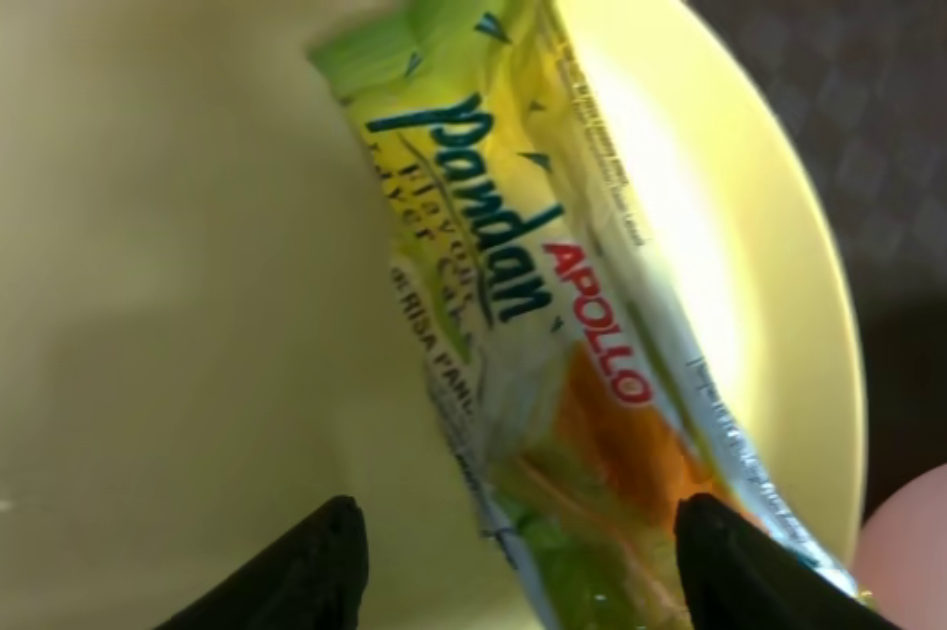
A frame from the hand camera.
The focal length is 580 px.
> Is the gap between the fingertips and the yellow plate at (182, 385) smaller than 3 in? Yes or no?
yes
> Is the gap between the fingertips and the yellow-green snack wrapper at (593, 435) smaller than 1.8 in? Yes or no?
yes
